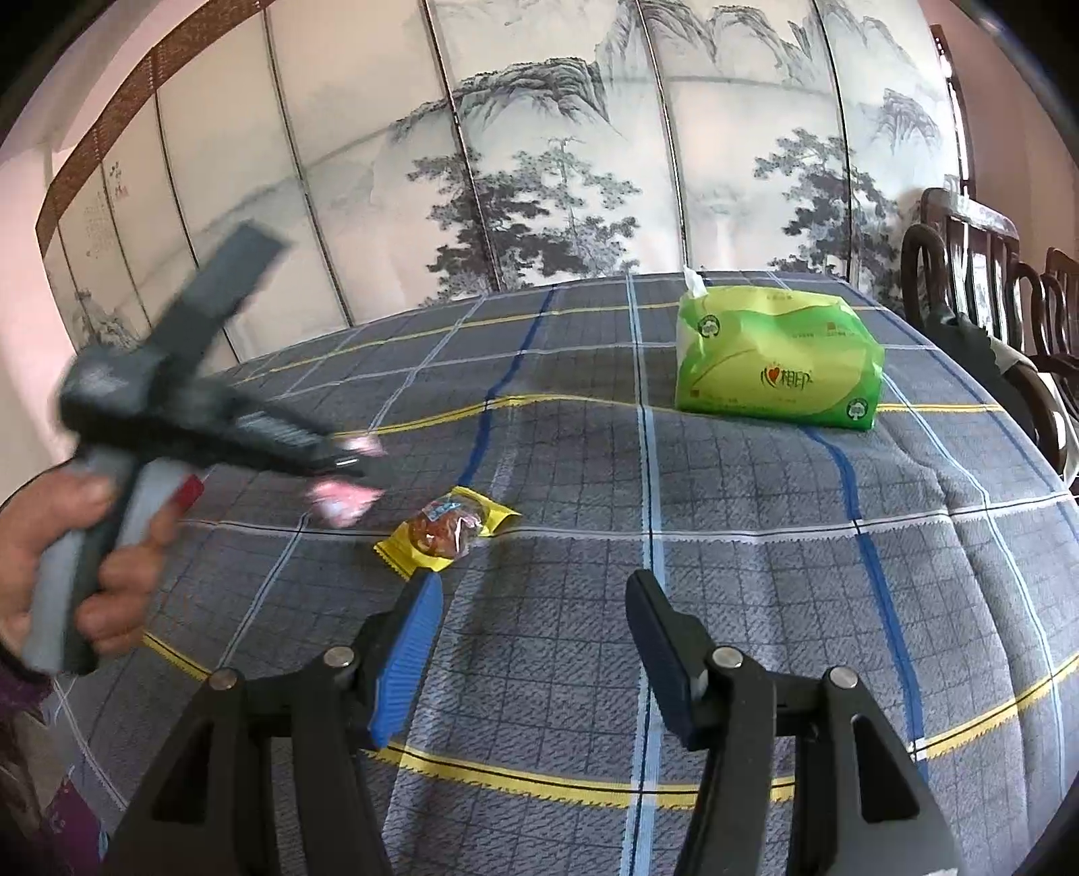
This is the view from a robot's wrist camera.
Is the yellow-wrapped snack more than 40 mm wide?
No
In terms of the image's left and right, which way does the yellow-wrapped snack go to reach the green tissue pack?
Right
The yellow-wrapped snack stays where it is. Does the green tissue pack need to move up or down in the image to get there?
Down
